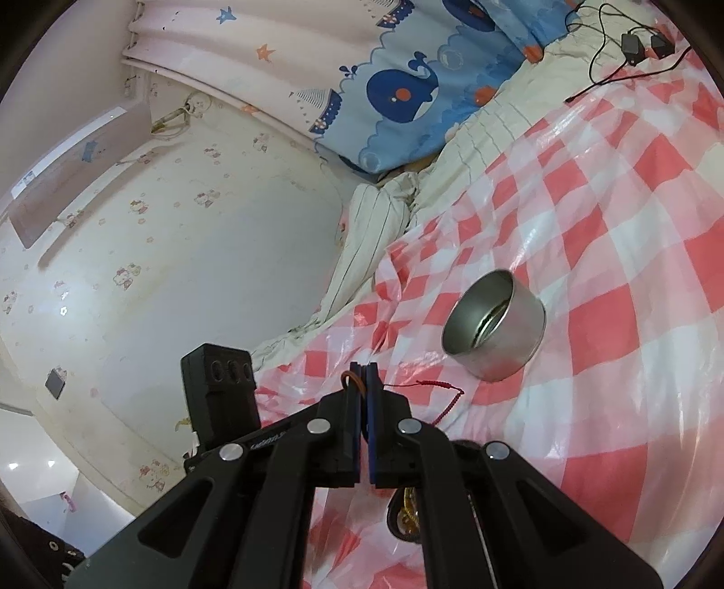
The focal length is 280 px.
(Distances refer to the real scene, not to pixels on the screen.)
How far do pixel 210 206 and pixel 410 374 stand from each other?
1.211 metres

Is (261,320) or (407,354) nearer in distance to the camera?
(407,354)

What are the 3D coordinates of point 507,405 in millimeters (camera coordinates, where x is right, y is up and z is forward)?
(114, -80, 190)

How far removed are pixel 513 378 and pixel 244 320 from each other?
0.975m

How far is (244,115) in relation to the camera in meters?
1.120

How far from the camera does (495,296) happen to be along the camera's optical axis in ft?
0.893

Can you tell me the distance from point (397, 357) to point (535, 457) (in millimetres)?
232

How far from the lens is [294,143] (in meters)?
1.153

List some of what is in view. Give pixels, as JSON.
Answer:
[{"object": "red cord", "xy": [443, 384]}]

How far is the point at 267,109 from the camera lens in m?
0.901

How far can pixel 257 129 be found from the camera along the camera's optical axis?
1.171m

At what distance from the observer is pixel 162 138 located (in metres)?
1.088

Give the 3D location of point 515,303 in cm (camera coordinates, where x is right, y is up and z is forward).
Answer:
(12.0, 0.1, 19.9)

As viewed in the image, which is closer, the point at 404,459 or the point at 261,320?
the point at 404,459

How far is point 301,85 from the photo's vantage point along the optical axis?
79.7 centimetres

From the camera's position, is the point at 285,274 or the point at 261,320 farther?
the point at 285,274

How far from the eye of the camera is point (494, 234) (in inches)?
14.67

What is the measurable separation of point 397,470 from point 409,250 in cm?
58.6
